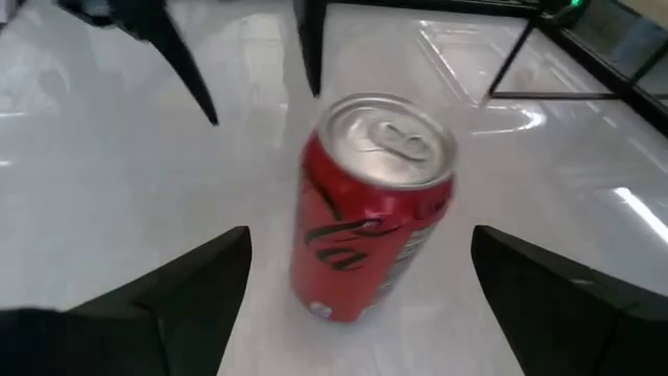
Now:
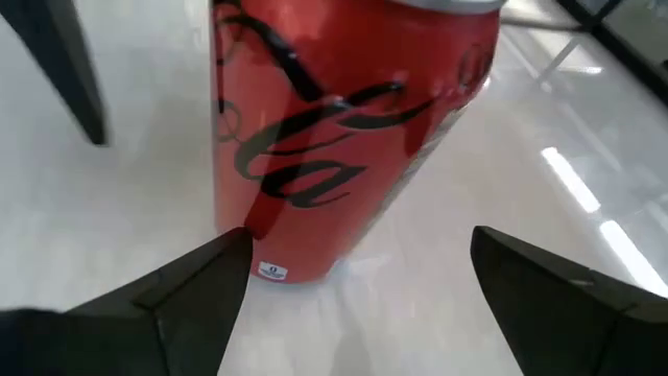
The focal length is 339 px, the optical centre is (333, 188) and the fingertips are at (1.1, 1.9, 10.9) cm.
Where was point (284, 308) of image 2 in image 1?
[331, 340]
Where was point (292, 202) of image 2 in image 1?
[332, 266]
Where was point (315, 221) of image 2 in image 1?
[346, 280]
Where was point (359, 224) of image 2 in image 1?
[374, 285]
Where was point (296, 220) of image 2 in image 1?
[335, 277]
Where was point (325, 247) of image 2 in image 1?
[353, 296]
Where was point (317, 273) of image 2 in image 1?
[352, 314]
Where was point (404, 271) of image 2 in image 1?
[426, 320]
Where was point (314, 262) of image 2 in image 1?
[349, 306]
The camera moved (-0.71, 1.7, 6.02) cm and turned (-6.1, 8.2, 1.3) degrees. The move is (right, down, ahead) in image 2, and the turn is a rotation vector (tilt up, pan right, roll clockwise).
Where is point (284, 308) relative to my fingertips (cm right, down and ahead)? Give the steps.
Same point in image 1: (331, 340)
Lens distortion: small
Corrected for the turn = (331, 340) rotated by (6.1, -8.2, -1.3) degrees = (286, 300)
Parallax in y = 300 − 308 = -8 px, too small to triangulate
Estimated depth ≈ 14.3 cm
Right of the camera = (x − centre x) × depth ÷ focal length = (284 − 333) × 14.3 ÷ 339 = -2.1 cm
Down from the camera = (y − centre y) × depth ÷ focal length = (308 − 188) × 14.3 ÷ 339 = 5.1 cm
From the fingertips = (right, down, depth) − fingertips = (-2.1, 5.1, 14.3) − (1.1, 1.9, 10.9) = (-3.2, 3.2, 3.4) cm
Between the fingers? no
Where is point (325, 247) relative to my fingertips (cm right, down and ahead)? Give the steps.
Same point in image 1: (353, 296)
Lens distortion: small, but the shift is too small to rely on once the turn is undone
Estimated depth ≈ 11.3 cm
Right of the camera = (x − centre x) × depth ÷ focal length = (325 − 333) × 11.3 ÷ 339 = -0.3 cm
Down from the camera = (y − centre y) × depth ÷ focal length = (247 − 188) × 11.3 ÷ 339 = 2.0 cm
From the fingertips = (right, down, depth) − fingertips = (-0.3, 2.0, 11.3) − (1.1, 1.9, 10.9) = (-1.4, 0.1, 0.4) cm
Between the fingers? yes
